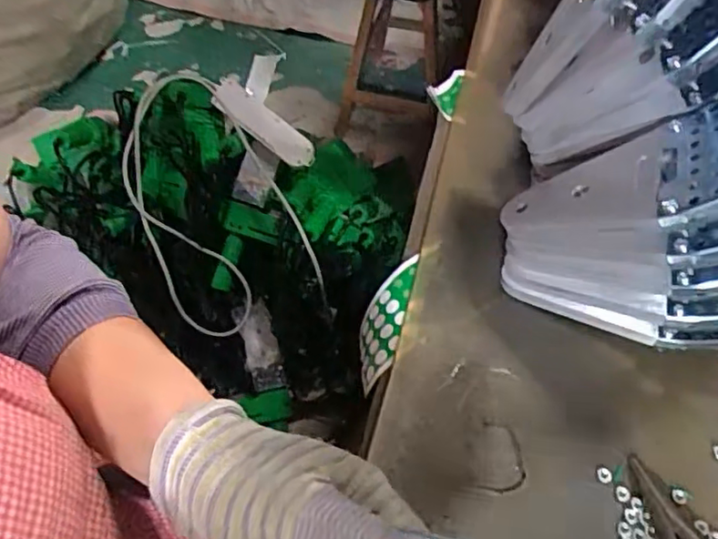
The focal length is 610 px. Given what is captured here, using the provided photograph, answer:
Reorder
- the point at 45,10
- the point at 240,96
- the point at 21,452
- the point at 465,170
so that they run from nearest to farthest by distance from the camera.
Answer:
1. the point at 21,452
2. the point at 465,170
3. the point at 240,96
4. the point at 45,10

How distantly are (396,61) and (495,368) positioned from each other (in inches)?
58.65

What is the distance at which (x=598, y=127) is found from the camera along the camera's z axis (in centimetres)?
35.5

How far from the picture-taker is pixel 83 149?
3.337 feet

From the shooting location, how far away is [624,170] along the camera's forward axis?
0.326m

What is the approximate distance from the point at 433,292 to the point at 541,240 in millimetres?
81

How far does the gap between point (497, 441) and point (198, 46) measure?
159.4 cm

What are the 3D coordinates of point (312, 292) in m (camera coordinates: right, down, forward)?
(-0.083, 0.041, 1.074)

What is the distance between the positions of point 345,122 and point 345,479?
1436 mm

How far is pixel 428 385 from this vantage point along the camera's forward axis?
1.183 feet

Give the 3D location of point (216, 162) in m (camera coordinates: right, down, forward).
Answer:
(-0.222, -0.167, 0.946)

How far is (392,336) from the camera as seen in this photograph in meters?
0.386

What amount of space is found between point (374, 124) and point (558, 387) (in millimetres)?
1304

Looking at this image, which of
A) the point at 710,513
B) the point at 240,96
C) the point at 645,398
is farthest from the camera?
the point at 240,96

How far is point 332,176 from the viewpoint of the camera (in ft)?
3.320

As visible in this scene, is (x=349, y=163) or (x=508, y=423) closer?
(x=508, y=423)

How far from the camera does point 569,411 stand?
13.69 inches

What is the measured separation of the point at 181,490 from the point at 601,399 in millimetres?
236

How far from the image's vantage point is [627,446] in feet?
1.107

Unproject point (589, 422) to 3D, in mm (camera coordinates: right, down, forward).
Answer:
(130, 87, 344)

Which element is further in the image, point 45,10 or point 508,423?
point 45,10

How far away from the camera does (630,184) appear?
0.317m

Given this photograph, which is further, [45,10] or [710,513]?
[45,10]
